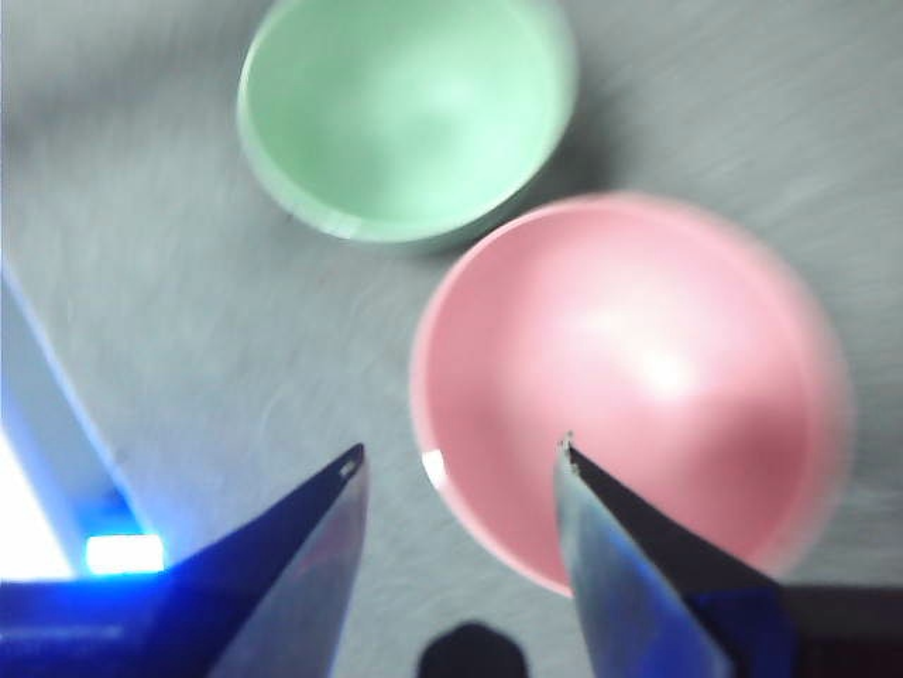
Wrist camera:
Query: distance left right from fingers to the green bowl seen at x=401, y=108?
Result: left: 3.2 cm
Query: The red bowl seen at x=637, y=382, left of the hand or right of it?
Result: right
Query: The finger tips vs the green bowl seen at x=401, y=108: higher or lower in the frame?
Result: lower
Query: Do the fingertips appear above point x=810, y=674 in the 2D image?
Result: yes
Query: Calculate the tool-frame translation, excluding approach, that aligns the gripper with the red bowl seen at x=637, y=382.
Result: right: 8.3 cm, down: 5.6 cm
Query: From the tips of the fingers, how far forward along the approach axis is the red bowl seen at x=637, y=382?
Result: 15.7 cm
